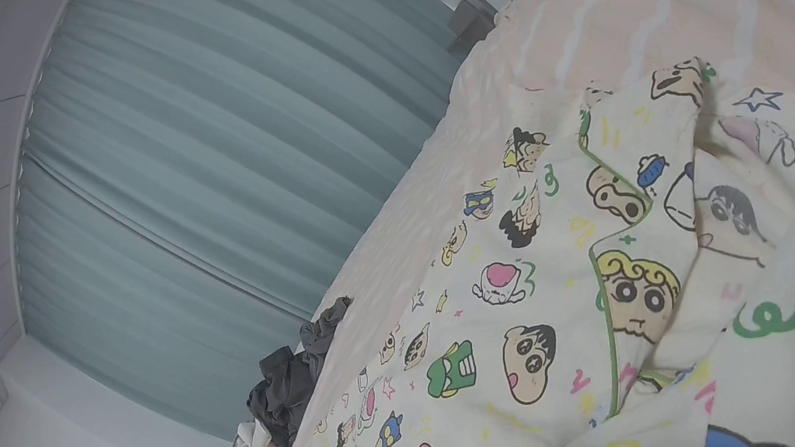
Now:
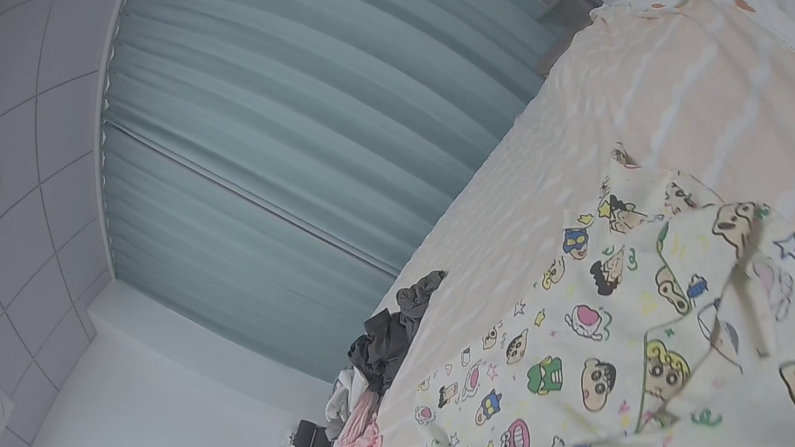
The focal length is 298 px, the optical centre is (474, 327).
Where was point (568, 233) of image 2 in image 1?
[469, 196]
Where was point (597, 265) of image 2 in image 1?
[507, 217]
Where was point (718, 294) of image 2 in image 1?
[687, 158]
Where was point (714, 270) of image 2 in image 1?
[669, 137]
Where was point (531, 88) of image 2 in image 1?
[440, 114]
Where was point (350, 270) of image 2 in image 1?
[262, 318]
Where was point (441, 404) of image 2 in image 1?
[339, 445]
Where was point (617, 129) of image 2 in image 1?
[518, 78]
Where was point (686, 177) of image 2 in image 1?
[601, 82]
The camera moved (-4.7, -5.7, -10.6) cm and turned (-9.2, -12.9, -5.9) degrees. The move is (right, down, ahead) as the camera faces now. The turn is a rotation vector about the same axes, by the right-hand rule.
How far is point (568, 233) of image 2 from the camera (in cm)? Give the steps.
Same point in image 1: (469, 196)
Lens distortion: small
Without the rotation = (469, 196) rotated by (9.2, 12.9, 5.9) degrees = (558, 133)
Shift in y = 133 - 233 = -100 px
Pixels from centre = 133 - 327 = -194 px
Depth = (focal length × move down - pixels from centre × move ahead) / shift = (298 × (-5.7) - (-194) × (-10.6)) / (-100) = (-1698.6 - 2056.4) / (-100) = -3755 / (-100) = 37.5 cm
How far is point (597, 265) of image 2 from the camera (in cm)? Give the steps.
Same point in image 1: (507, 217)
Lens distortion: small
Without the rotation = (507, 217) rotated by (9.2, 12.9, 5.9) degrees = (599, 158)
Shift in y = 158 - 265 = -107 px
Pixels from centre = 158 - 327 = -169 px
Depth = (focal length × move down - pixels from centre × move ahead) / shift = (298 × (-5.7) - (-169) × (-10.6)) / (-107) = (-1698.6 - 1791.4) / (-107) = -3490 / (-107) = 32.6 cm
